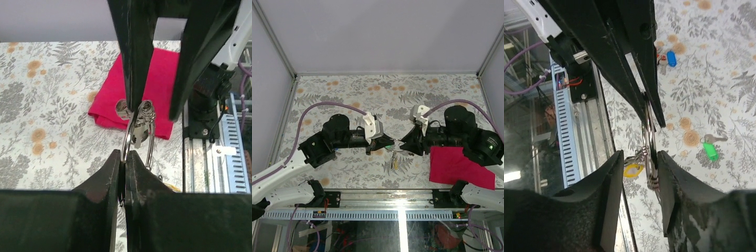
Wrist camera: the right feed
Distance from the claw tips to the green key at (709, 151) is estimated at thirty-six centimetres.
